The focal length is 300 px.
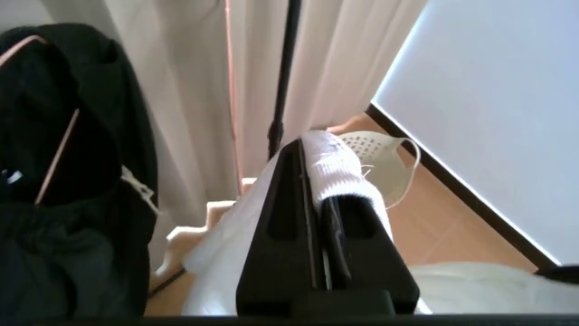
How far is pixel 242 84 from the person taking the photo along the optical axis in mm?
968

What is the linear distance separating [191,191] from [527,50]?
137.6 centimetres

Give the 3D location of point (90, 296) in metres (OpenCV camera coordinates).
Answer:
(-0.260, 0.179, 0.397)

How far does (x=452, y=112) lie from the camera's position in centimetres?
147.3

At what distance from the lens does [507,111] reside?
127.2 centimetres

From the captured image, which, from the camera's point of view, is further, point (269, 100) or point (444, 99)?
point (444, 99)

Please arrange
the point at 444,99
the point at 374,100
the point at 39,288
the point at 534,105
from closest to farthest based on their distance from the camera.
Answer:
the point at 39,288
the point at 534,105
the point at 444,99
the point at 374,100

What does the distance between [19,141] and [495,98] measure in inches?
62.16

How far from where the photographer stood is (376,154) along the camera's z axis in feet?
4.85

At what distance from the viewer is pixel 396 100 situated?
170.7cm

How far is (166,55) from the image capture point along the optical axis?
25.75 inches

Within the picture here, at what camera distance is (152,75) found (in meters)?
0.64

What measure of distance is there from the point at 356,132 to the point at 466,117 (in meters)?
0.55

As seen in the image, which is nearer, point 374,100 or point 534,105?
point 534,105

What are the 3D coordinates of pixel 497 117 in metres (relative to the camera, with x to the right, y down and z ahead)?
(0.959, -0.206, 1.315)

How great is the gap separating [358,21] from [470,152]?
3.077 ft

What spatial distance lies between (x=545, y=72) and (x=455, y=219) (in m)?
0.80

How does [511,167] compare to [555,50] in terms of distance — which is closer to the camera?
[555,50]

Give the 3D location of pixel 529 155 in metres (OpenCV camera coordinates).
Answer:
(1.078, -0.034, 1.278)

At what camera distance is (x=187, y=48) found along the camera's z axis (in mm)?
675

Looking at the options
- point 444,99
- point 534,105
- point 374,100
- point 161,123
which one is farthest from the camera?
point 374,100

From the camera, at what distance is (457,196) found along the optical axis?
166.9cm

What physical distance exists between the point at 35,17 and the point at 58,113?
0.16m
